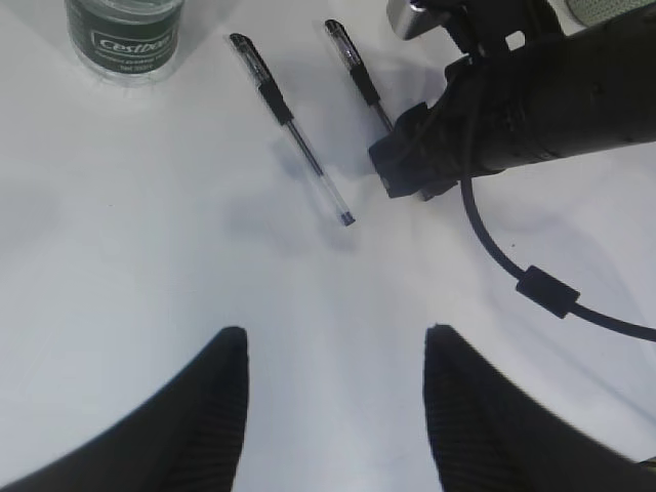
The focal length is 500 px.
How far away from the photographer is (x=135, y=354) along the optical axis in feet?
0.955

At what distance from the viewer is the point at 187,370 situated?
0.096 metres

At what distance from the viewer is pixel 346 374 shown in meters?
0.334

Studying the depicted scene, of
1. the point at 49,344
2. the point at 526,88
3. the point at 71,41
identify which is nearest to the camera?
the point at 526,88

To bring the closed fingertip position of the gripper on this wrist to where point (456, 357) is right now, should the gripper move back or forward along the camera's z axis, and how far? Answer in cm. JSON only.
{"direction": "back", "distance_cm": 2.1}

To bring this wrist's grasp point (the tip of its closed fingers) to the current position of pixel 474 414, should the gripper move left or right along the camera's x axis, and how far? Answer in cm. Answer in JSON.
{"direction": "right", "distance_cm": 2.2}

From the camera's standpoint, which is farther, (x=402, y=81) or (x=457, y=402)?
(x=402, y=81)

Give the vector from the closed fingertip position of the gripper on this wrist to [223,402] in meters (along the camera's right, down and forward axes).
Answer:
(-0.022, 0.001, -0.024)

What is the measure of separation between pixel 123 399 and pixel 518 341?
10.98 inches

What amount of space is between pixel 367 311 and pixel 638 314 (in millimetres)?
255

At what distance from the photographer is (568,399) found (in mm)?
395

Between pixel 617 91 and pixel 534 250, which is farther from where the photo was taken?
pixel 534 250

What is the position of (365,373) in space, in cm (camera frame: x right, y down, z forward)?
(2.5, 9.7, 33.9)

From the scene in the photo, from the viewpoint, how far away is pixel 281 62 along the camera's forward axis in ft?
1.170

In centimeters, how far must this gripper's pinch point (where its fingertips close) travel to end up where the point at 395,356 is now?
23.9

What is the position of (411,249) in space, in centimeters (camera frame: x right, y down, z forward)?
(6.1, 1.5, 36.8)

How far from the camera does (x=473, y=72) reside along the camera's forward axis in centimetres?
24.7

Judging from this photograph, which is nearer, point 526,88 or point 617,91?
point 617,91

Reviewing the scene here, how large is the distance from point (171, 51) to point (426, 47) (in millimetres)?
207

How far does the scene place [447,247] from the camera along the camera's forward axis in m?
0.379

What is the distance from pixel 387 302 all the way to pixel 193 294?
133mm

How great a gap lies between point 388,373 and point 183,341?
0.453ft

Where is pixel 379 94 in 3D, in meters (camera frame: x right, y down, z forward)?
(0.039, -0.102, 0.382)

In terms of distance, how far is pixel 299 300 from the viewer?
0.331m

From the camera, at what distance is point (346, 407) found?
1.083 ft

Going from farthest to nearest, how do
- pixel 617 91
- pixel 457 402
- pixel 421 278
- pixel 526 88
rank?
pixel 421 278 → pixel 526 88 → pixel 617 91 → pixel 457 402

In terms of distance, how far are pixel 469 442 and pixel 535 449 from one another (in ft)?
0.061
